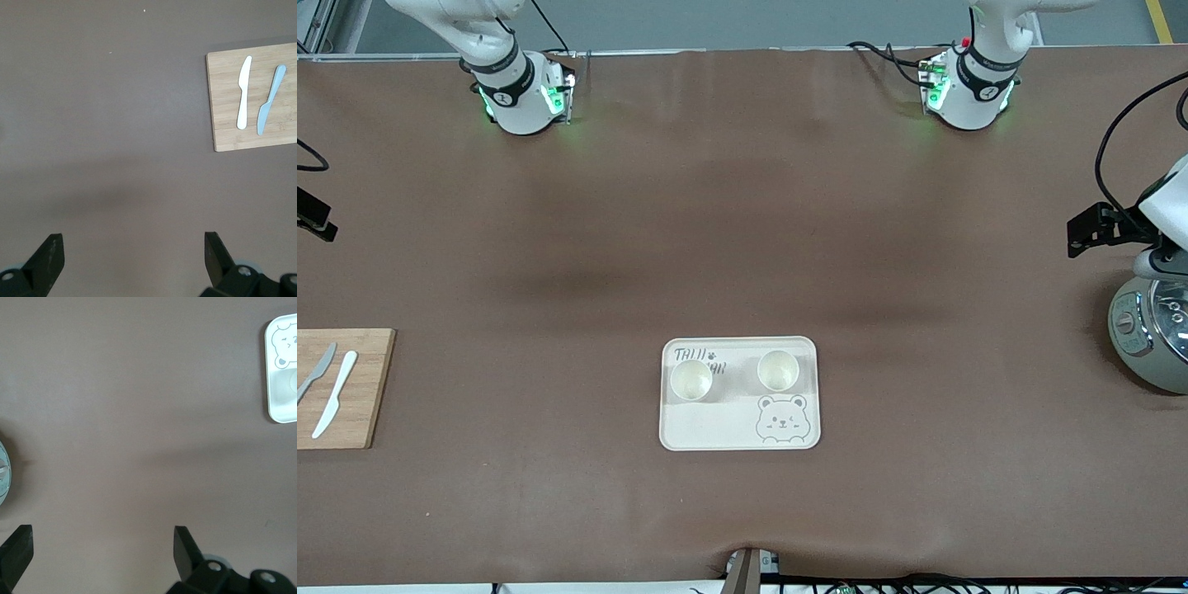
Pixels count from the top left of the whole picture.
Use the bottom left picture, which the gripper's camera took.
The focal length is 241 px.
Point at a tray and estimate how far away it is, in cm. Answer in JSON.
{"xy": [289, 411], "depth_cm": 52.6}
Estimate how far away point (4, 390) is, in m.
0.538
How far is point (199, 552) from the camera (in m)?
0.119
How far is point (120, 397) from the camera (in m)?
0.535
